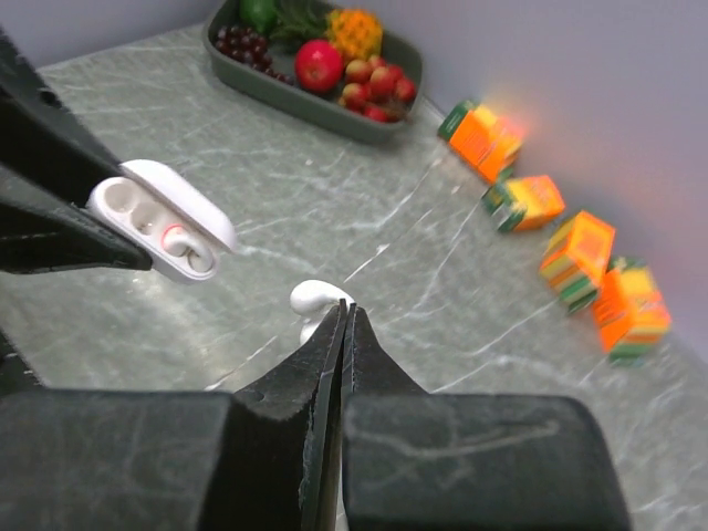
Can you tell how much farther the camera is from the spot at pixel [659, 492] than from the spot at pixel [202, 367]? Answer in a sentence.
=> That's about 0.10 meters.
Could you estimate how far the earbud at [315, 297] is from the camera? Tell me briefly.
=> About 0.15 meters.
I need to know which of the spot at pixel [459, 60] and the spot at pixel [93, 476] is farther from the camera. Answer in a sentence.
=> That would be the spot at pixel [459, 60].
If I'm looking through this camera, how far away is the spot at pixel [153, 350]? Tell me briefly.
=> 0.48 meters.
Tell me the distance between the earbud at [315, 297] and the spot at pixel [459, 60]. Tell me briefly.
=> Somewhere around 0.74 meters.
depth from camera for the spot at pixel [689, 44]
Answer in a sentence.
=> Its depth is about 0.54 meters.
